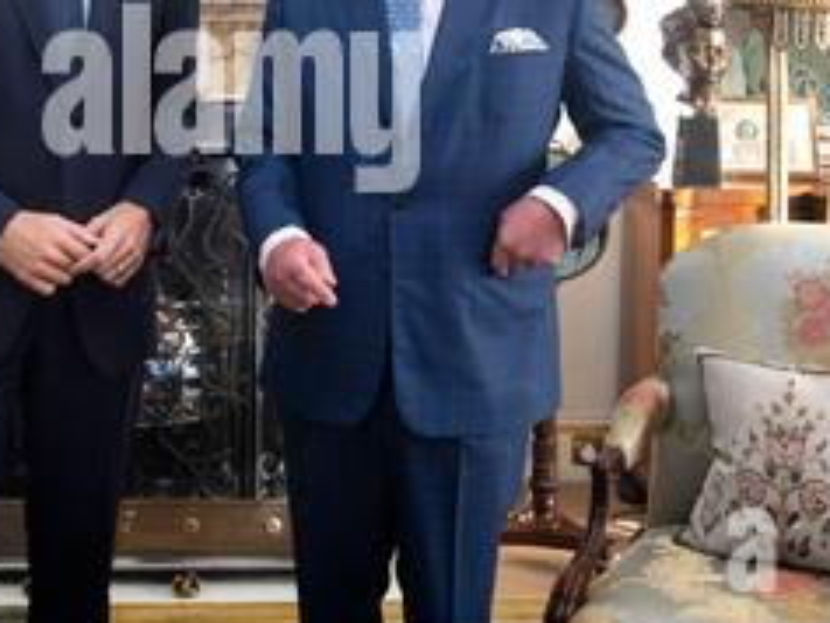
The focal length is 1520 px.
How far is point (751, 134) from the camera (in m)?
3.36
